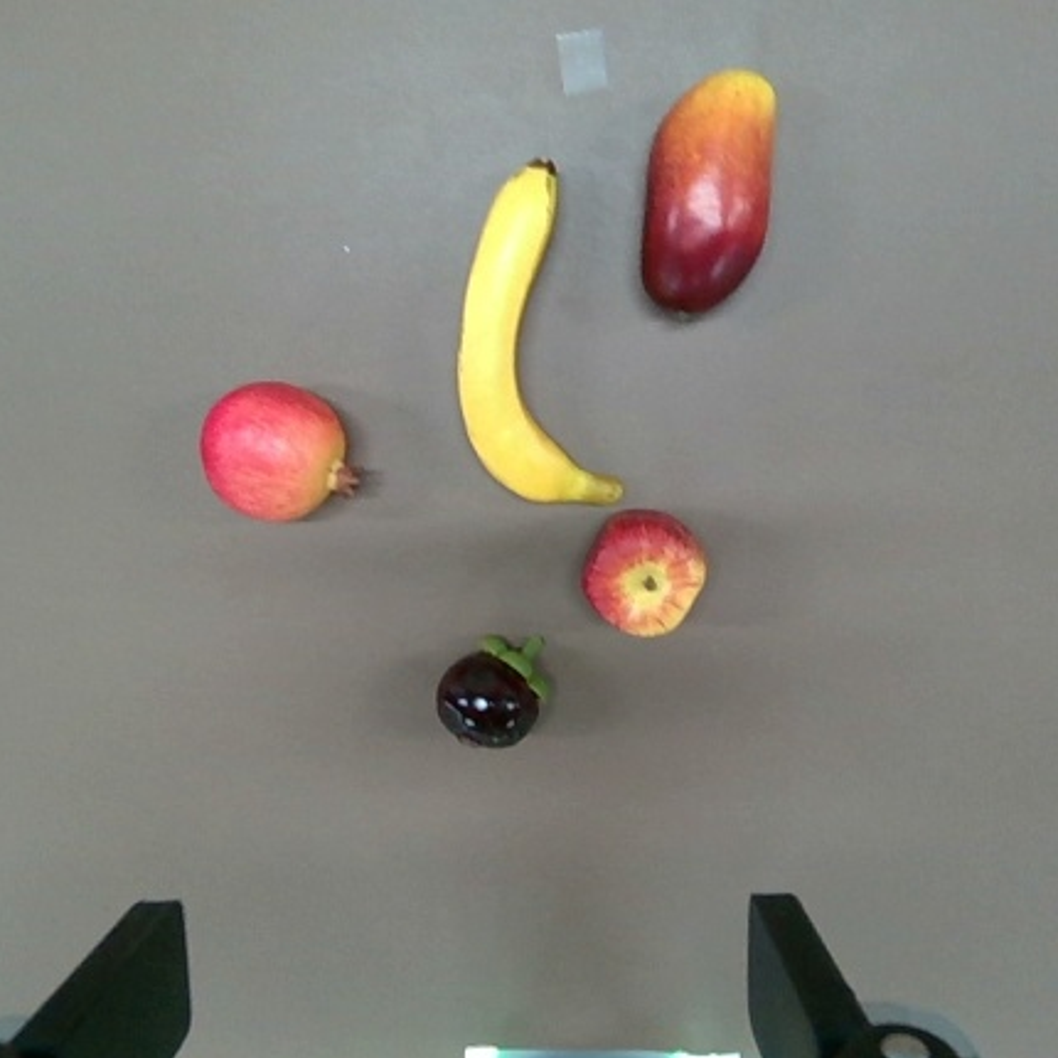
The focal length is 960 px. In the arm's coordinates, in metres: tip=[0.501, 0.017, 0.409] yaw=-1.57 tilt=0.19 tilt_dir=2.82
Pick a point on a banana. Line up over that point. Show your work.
Banana: pixel (508, 439)
Spot straight below the gripper: (557, 485)
Offset right in the picture ≈ -0.026 m
Offset up in the picture ≈ 0.028 m
Picture right, in the arm's axes = (cos(yaw), sin(yaw)) = (cos(-1.57), sin(-1.57)) = (0.001, -1.000)
Picture up, in the arm's axes = (-sin(yaw), cos(yaw)) = (1.000, 0.001)
Move = offset right × picture right + offset up × picture up = -0.026 × (0.001, -1.000) + 0.028 × (1.000, 0.001) = (0.028, 0.026) m
Target = tip + move = (0.501, 0.017) + (0.028, 0.026) = (0.529, 0.043) m
Distance to move = √(0.028² + 0.026²) = 0.038 m
Lined up before the move (within 0.02 m)? 0.038 ≥ 0.02, so no
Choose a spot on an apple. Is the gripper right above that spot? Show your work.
Apple: pixel (643, 574)
Spot straight below the gripper: (557, 485)
Offset right in the picture ≈ 0.047 m
Offset up in the picture ≈ -0.043 m
Picture right, in the arm's axes = (cos(yaw), sin(yaw)) = (cos(-1.57), sin(-1.57)) = (0.001, -1.000)
Picture up, in the arm's axes = (-sin(yaw), cos(yaw)) = (1.000, 0.001)
Move = offset right × picture right + offset up × picture up = 0.047 × (0.001, -1.000) + (-0.043) × (1.000, 0.001) = (-0.043, -0.047) m
Target = tip + move = (0.501, 0.017) + (-0.043, -0.047) = (0.458, -0.030) m
Distance to move = √((-0.043)² + (-0.047)²) = 0.064 m
Lined up (within 0.02 m)? 0.064 ≥ 0.02, so no
